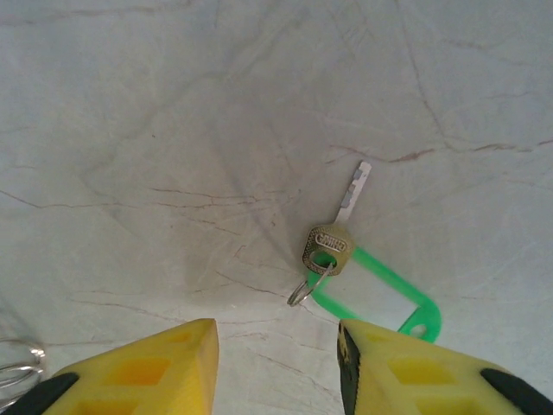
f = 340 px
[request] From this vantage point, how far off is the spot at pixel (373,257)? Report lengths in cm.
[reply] 10.6 cm
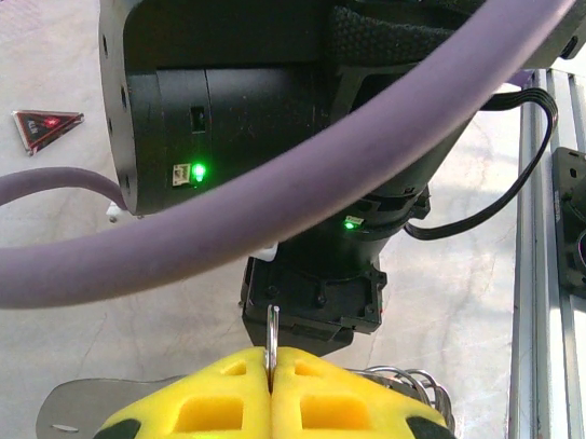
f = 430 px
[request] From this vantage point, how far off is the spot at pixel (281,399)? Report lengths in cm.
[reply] 6.9 cm
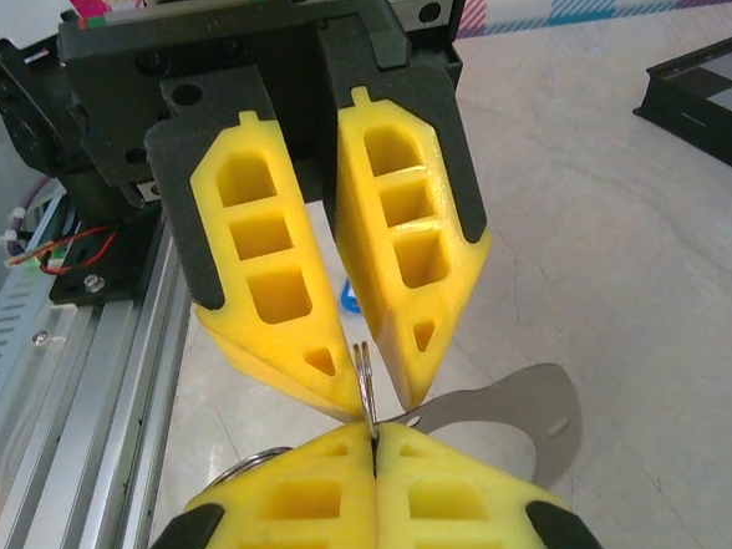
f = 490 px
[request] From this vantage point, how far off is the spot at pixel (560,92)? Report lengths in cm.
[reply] 48.9 cm
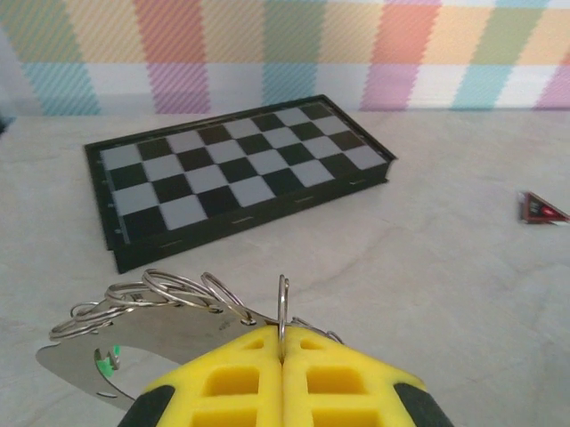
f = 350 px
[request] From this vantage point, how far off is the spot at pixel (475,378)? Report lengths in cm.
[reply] 30.6 cm
